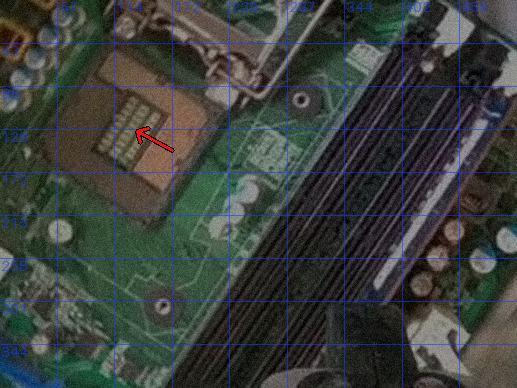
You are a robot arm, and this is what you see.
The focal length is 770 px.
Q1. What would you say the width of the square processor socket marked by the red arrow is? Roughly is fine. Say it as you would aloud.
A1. Four centimetres.

